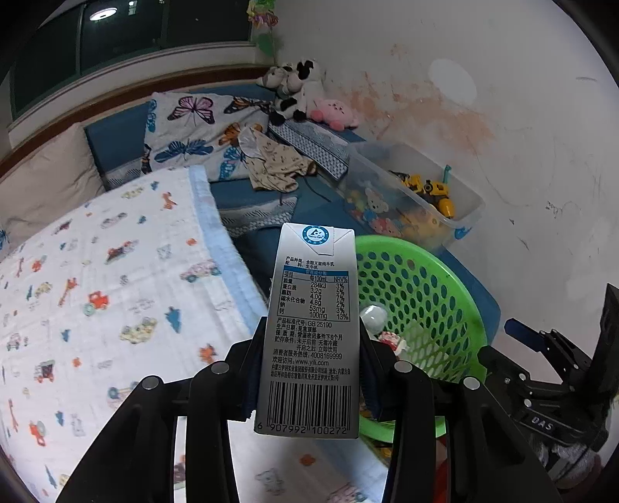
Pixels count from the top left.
Where along the depth axis is the spot at (x=211, y=294), counting from the camera? 24.5 centimetres
How much further away from here is the spot at (x=149, y=221) than the spot at (x=379, y=431)? 13.7 centimetres
From where this photo was taken, how far away is the spot at (x=469, y=139)? 58.5 centimetres
